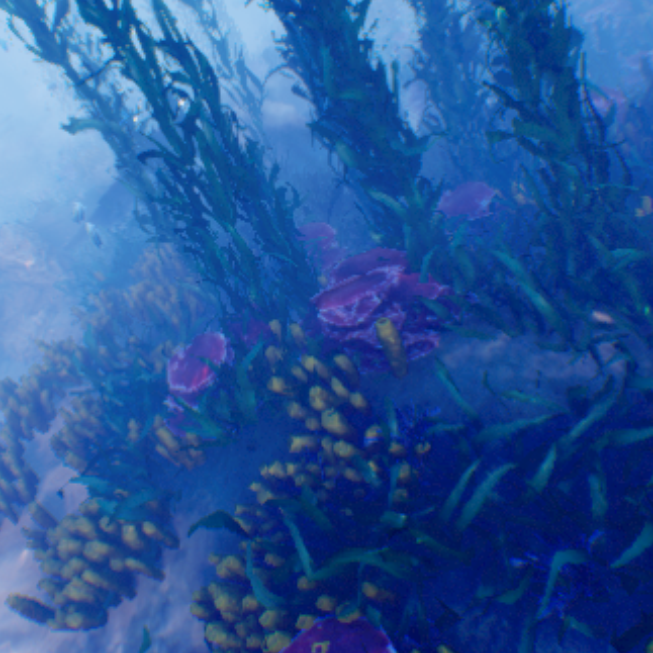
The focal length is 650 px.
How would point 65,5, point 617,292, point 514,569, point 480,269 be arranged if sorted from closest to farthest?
point 514,569 → point 617,292 → point 480,269 → point 65,5

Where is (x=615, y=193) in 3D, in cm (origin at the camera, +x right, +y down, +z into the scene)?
(270, -131, 635)

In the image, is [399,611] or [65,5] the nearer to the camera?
[399,611]

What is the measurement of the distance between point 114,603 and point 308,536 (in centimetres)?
279

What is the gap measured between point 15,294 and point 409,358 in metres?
13.5

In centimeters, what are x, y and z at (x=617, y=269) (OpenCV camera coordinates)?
(253, -55, 603)

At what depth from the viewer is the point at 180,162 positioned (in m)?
6.89

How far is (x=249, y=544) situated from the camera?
18.7 feet

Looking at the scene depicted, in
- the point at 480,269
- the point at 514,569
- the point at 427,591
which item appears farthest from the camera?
the point at 480,269

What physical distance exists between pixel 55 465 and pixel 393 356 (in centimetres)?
547

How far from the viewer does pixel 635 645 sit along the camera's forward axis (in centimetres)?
473

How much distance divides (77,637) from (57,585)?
23.7 inches

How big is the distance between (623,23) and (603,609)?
13697 millimetres

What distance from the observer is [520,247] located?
27.4ft

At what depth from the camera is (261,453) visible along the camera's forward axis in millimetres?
7168

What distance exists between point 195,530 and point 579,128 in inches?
219

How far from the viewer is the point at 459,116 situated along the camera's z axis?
953cm

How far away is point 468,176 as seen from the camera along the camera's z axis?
10107 mm

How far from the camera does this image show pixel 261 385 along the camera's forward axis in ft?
23.6

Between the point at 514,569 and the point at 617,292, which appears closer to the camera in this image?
the point at 514,569

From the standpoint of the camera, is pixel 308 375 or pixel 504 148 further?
pixel 504 148

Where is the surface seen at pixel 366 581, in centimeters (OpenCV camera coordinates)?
(26, 187, 531)

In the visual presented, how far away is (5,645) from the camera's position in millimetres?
7515
